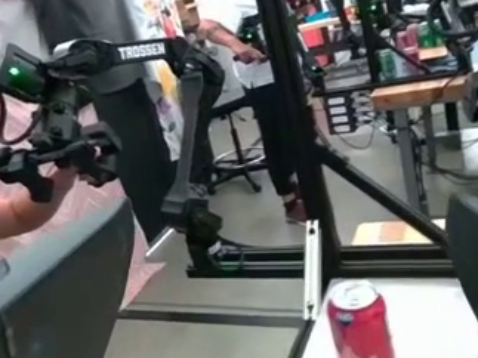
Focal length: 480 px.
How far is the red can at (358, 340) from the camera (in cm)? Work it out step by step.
Physical size ≈ 5.9 cm
Edge pixels: (336, 345), (390, 335)
Size in pixels = sqrt((390 - 336)^2 + (345 - 335)^2) = 55 px
Distance from the camera = focal length * physical size / size in pixels = 480 * 5.9 / 55 = 51.5 cm
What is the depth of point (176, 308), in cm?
239.2
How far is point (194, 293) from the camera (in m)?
2.49
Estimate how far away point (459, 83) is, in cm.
184.1
